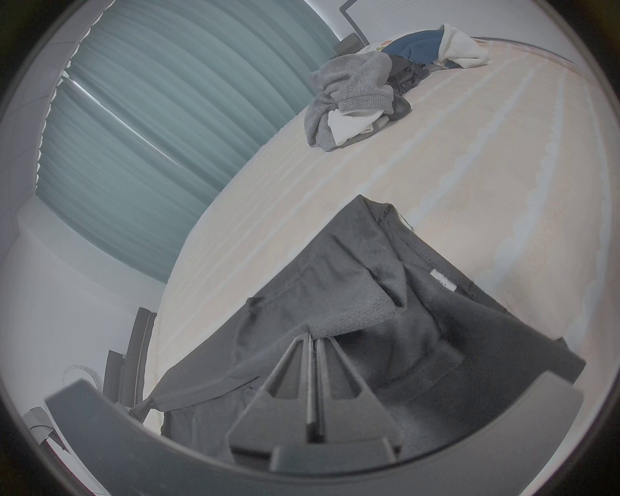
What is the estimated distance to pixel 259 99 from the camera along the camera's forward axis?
0.988m

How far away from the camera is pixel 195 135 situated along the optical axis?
39.58 inches

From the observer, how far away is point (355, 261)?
0.132m

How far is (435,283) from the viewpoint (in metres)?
0.088

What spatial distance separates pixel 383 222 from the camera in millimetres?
138

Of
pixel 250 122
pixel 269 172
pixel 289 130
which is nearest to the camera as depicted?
pixel 269 172

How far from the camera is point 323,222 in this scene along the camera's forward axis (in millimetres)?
199

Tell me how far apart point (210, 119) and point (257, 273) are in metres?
1.448

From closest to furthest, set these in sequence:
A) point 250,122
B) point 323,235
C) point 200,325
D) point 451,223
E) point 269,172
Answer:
point 451,223
point 323,235
point 200,325
point 269,172
point 250,122

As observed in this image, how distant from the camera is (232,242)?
0.377 meters

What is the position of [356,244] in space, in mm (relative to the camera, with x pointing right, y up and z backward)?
(39, 3, -140)

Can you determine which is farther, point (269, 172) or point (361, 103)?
point (269, 172)

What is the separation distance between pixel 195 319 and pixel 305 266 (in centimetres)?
33.9

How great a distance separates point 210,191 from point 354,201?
5.267ft

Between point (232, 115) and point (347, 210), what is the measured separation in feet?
4.766

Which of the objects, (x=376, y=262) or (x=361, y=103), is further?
(x=361, y=103)

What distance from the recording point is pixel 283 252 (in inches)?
8.56

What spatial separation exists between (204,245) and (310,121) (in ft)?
1.851

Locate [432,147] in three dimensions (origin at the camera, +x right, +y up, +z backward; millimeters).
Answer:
(141, 116, -146)

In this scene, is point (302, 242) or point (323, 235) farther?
point (302, 242)

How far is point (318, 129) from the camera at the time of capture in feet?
0.964

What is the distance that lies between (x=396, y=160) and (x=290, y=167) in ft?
0.890

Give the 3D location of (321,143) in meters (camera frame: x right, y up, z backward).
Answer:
(0.023, 0.204, -0.292)
